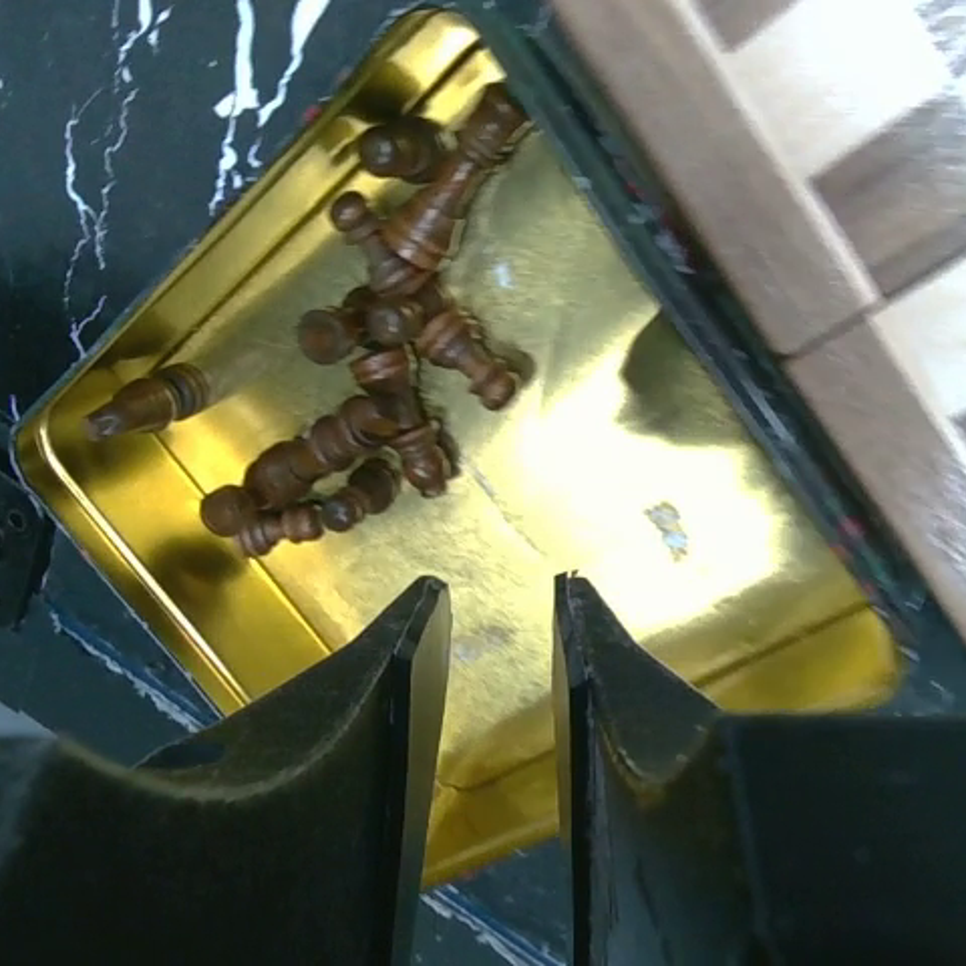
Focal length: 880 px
Input: For alignment with the gold tray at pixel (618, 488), would you move the gripper left or right?
Output: The side of the gripper that the gold tray is on is the right.
Input: how much further forward from the gripper tips to the gold tray
Output: The approach depth from the fingertips to the gold tray is about 7.0 centimetres.
